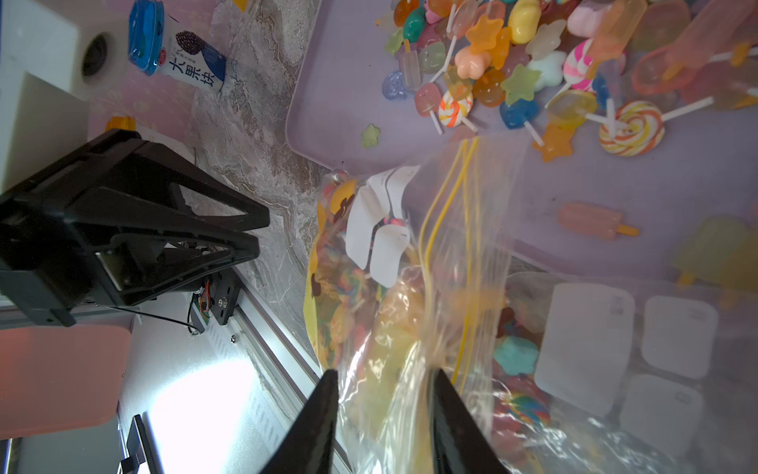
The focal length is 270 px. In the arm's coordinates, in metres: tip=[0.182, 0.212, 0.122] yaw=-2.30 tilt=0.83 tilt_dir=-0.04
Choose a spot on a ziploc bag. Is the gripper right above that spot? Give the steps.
Ziploc bag: at (638, 394)
Going straight down, the gripper lands at: (472, 331)
Offset right in the picture ≈ 0.077 m
Offset up in the picture ≈ -0.008 m
Picture right, in the arm's axes = (cos(yaw), sin(yaw)) = (cos(-2.30), sin(-2.30)) = (-0.666, -0.746)
Picture up, in the arm's axes = (-sin(yaw), cos(yaw)) = (0.746, -0.666)
Move = offset right · picture right + offset up · picture up = 0.077 · (-0.666, -0.746) + (-0.008) · (0.746, -0.666) = (-0.057, -0.052) m
Target = tip + move = (0.182, 0.212) + (-0.057, -0.052) = (0.125, 0.160) m
Length of the move = √((-0.057)² + (-0.052)²) = 0.077 m
Lined up (within 0.02 m)? 0.077 ≥ 0.02, so no
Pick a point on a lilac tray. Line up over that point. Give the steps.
Lilac tray: at (693, 180)
Going straight down, the gripper lands at: (472, 331)
Offset right in the picture ≈ 0.111 m
Offset up in the picture ≈ 0.079 m
Picture right, in the arm's axes = (cos(yaw), sin(yaw)) = (cos(-2.30), sin(-2.30)) = (-0.666, -0.746)
Picture up, in the arm's axes = (-sin(yaw), cos(yaw)) = (0.746, -0.666)
Move = offset right · picture right + offset up · picture up = 0.111 · (-0.666, -0.746) + 0.079 · (0.746, -0.666) = (-0.015, -0.135) m
Target = tip + move = (0.182, 0.212) + (-0.015, -0.135) = (0.167, 0.077) m
Length of the move = √((-0.015)² + (-0.135)²) = 0.136 m
Lined up already (within 0.02 m)? 0.136 ≥ 0.02, so no
